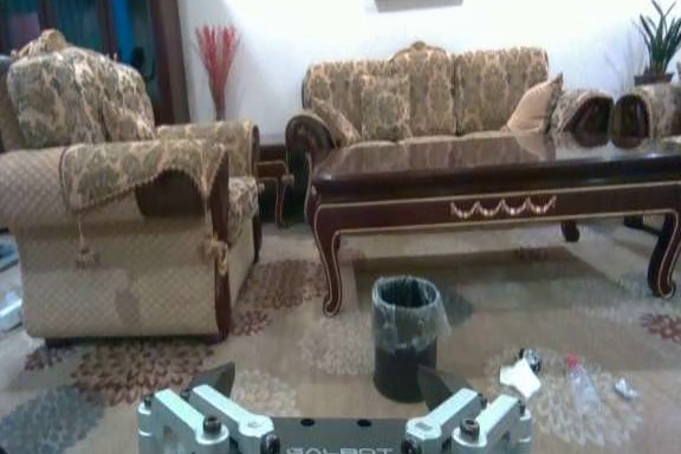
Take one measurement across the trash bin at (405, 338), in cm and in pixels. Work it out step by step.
Real span ≈ 19.9 cm
Opposite edges: (374, 338), (436, 338)
Span in the image = 436 - 374 = 62 px
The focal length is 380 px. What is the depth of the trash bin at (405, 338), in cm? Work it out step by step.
Distance from the camera = focal length · real span / span in the image = 380 · 19.9 / 62 = 122.0 cm
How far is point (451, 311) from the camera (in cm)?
175.1
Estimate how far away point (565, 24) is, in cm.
328.9
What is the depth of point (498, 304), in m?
1.766
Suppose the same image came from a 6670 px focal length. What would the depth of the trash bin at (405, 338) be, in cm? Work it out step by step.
Distance from the camera = focal length · real span / span in the image = 6670 · 19.9 / 62 = 2140.9 cm
